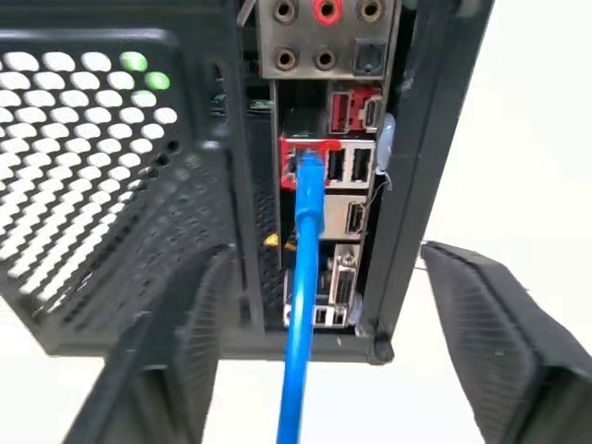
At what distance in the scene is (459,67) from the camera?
0.370 ft

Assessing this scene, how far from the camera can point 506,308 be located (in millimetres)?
68

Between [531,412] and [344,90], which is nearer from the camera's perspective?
[531,412]

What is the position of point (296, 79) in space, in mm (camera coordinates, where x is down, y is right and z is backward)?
(-48, 2, -122)

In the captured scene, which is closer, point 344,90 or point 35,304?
point 344,90

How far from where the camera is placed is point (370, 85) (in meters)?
0.12

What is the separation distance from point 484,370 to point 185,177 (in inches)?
4.34

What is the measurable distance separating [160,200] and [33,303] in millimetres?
97

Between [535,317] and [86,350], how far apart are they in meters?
0.21

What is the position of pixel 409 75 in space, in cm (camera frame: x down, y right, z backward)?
(-4.7, 3.7, -11.5)

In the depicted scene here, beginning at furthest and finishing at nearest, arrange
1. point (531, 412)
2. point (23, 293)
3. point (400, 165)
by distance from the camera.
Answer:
point (23, 293)
point (400, 165)
point (531, 412)

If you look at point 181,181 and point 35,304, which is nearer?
point 181,181

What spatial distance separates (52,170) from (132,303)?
7.5 cm

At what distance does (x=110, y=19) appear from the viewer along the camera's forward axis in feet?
0.33

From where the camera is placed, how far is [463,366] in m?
0.08

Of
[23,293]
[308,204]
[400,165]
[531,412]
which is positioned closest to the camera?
[531,412]

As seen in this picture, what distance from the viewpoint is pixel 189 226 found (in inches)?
5.88

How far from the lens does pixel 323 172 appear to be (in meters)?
0.12

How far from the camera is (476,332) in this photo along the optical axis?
0.247 ft

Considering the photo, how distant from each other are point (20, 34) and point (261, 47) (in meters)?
0.07

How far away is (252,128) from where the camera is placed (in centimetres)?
12.6

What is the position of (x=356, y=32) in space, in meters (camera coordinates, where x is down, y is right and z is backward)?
(-0.057, 0.019, -0.108)

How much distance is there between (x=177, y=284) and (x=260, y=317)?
0.12 meters
